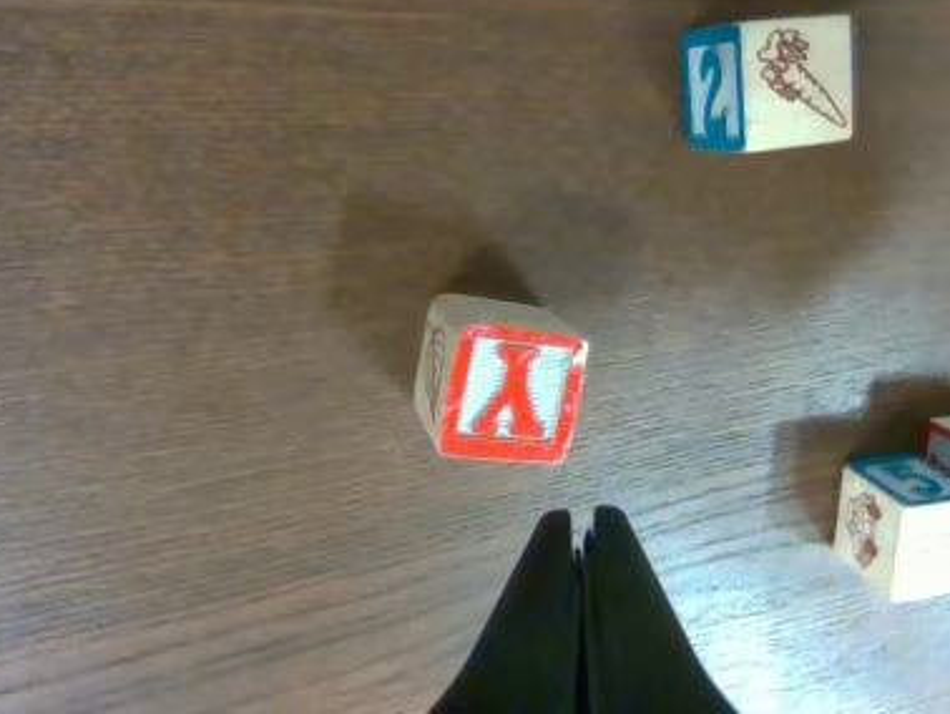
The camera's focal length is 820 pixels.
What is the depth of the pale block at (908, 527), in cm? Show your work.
True size ~ 4.4 cm
Edge pixels: (898, 600), (918, 456)
Size in pixels = sqrt((918 - 898)**2 + (600 - 456)**2) = 145 px
Distance = focal length * true size / size in pixels = 820 * 4.4 / 145 = 24.9 cm
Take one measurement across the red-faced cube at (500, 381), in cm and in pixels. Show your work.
True size ~ 3.9 cm
Edge pixels: (417, 370), (579, 393)
Size in pixels = sqrt((579 - 417)**2 + (393 - 370)**2) = 164 px
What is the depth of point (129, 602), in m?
0.189
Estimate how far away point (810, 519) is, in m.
0.257
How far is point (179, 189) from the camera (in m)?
0.177
